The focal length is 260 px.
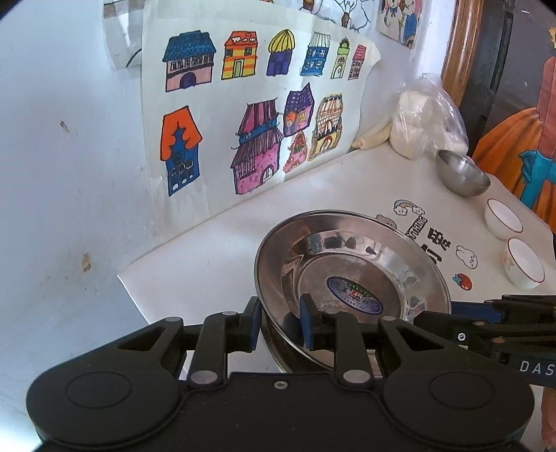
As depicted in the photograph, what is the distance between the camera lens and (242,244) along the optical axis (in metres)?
0.26

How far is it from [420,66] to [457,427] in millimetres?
784

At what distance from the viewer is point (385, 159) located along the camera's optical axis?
1.474 ft

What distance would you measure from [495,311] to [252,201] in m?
0.28

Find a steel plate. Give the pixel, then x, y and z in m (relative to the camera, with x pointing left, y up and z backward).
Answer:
(350, 267), at (-0.057, -0.023, -0.205)

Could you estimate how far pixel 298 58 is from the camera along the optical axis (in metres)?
0.24

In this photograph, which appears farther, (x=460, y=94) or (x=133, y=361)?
(x=460, y=94)

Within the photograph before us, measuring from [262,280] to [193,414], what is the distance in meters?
0.12

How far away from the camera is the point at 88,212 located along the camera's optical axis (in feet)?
0.55

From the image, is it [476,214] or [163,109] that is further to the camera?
[476,214]

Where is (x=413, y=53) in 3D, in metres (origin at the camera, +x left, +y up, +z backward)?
(-0.324, 0.454, -0.451)

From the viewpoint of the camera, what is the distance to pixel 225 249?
0.25 metres

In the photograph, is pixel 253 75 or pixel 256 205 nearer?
pixel 253 75

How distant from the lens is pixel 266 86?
235 mm

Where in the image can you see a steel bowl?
[463,174]

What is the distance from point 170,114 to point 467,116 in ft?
3.04

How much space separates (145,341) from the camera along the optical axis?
7.8 cm

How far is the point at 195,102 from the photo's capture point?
189 millimetres

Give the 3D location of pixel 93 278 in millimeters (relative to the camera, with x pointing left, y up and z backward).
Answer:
(177, -36, -198)
